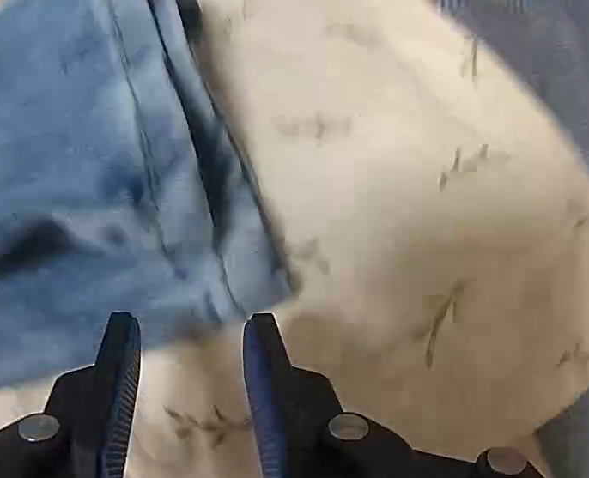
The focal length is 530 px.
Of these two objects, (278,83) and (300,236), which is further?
(278,83)

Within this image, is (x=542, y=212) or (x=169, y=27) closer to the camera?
(x=542, y=212)

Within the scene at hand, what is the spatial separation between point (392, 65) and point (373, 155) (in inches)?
1.39

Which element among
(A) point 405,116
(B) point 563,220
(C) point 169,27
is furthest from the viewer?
(C) point 169,27

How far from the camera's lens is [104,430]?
0.254 feet

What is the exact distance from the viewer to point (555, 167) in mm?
119

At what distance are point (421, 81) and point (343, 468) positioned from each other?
0.343ft

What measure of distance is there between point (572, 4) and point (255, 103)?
12.2 cm

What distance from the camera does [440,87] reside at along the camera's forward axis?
138mm

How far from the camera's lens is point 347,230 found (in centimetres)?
12.0

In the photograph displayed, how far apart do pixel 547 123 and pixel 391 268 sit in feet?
0.192

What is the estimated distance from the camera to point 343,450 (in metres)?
0.078

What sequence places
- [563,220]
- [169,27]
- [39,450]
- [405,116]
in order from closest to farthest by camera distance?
[39,450], [563,220], [405,116], [169,27]

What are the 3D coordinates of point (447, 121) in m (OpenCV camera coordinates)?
(0.040, -0.029, 0.131)

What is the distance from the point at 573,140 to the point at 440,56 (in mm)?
47

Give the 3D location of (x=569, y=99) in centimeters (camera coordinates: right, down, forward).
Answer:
(7.8, -3.6, 12.9)

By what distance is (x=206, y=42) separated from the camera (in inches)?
6.70

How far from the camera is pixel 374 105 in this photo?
13.9 centimetres

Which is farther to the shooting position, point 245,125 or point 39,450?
point 245,125

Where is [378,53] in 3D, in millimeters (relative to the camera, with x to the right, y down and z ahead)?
(27, -55, 151)

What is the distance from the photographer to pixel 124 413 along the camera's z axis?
0.289 ft

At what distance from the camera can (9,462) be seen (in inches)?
2.55
